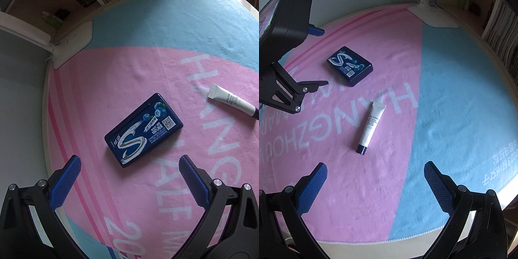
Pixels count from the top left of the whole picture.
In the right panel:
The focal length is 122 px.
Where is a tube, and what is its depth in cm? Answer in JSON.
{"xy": [370, 126], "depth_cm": 16.9}
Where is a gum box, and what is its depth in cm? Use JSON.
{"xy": [350, 66], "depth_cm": 18.1}
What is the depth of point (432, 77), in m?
0.18
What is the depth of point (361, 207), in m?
0.15
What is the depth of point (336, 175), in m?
0.17
